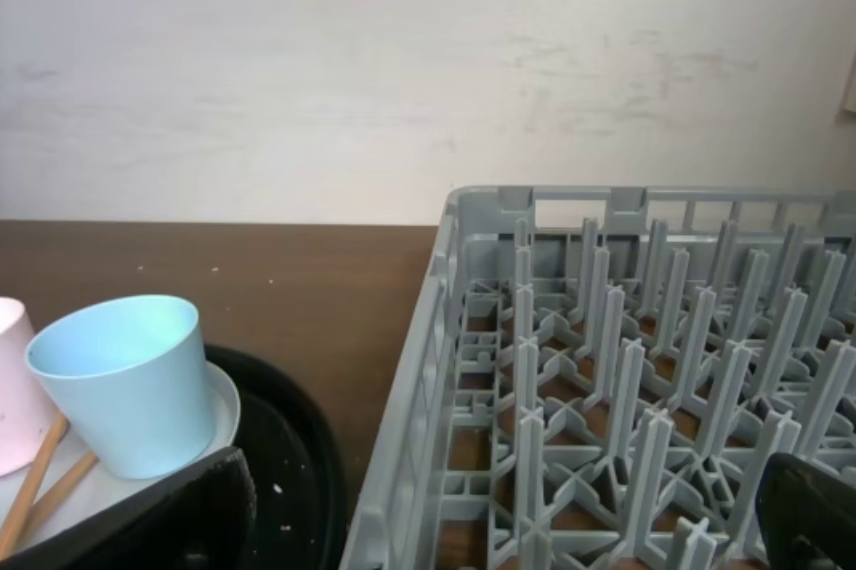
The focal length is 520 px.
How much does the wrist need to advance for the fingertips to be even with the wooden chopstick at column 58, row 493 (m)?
0.129 m.
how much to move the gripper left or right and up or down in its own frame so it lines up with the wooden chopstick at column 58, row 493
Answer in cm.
Left 23.3 cm, down 14.2 cm.
